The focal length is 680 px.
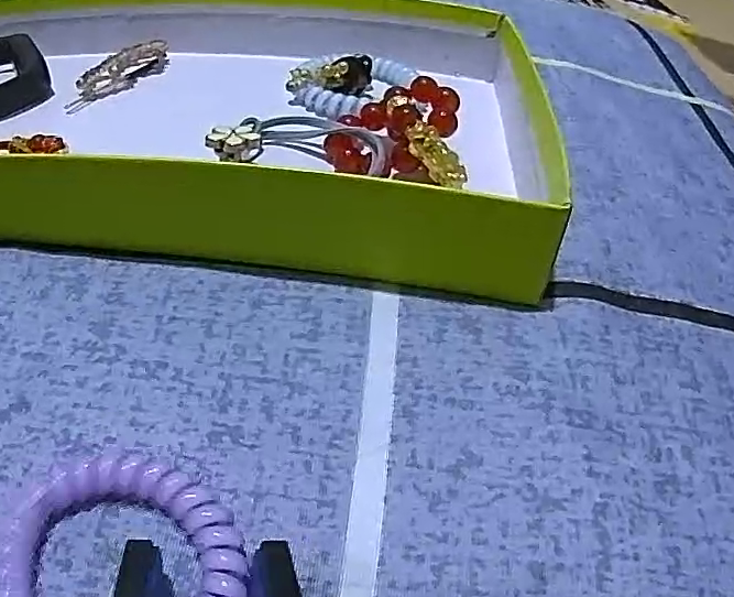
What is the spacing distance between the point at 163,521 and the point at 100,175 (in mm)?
90

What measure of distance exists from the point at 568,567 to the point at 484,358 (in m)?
0.057

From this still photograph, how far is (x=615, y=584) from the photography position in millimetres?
126

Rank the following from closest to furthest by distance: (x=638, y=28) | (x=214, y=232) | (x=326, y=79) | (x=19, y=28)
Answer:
(x=214, y=232) → (x=326, y=79) → (x=19, y=28) → (x=638, y=28)

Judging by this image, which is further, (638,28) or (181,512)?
(638,28)

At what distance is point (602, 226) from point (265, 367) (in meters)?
0.125

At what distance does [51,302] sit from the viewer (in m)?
0.166

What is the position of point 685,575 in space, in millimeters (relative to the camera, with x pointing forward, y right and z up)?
(129, 73, -56)

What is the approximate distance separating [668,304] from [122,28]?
251 mm

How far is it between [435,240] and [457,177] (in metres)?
0.041

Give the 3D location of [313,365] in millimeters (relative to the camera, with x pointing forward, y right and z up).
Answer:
(160, -13, -16)

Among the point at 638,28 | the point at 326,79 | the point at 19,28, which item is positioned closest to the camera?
the point at 326,79

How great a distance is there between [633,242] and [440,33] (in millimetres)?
127

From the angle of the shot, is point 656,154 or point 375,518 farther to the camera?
point 656,154

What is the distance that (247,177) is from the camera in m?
0.162

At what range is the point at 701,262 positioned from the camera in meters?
0.210

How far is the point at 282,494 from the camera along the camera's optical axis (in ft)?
0.439

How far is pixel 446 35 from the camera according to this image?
279mm

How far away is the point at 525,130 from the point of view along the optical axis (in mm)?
225

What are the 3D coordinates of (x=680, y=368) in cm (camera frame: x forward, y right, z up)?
(17.3, 8.8, -1.6)

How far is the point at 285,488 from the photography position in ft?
0.443

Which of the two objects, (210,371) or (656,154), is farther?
(656,154)

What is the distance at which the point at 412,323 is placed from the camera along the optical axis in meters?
0.173
